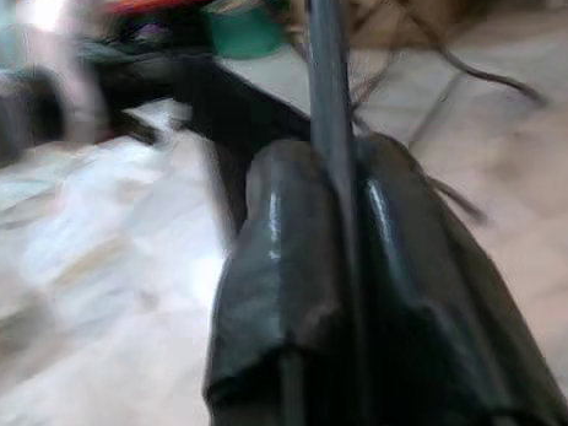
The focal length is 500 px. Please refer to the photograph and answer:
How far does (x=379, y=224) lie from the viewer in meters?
0.074

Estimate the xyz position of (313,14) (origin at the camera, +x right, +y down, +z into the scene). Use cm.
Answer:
(0.6, -4.0, 9.8)

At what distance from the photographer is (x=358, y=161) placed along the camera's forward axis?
0.083 m

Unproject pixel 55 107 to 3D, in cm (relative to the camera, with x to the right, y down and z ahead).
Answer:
(-15.1, -7.0, 32.8)

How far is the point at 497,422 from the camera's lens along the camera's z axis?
0.069 meters

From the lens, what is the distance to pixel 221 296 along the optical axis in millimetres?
82

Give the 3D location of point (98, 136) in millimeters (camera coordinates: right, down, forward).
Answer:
(-127, -52, 341)

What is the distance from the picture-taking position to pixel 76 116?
13.00 inches

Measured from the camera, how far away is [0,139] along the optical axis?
307 millimetres

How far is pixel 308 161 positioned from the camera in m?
0.082

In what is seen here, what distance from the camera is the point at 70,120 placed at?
1.088 feet

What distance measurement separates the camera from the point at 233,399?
0.076 metres

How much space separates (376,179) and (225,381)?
39 millimetres
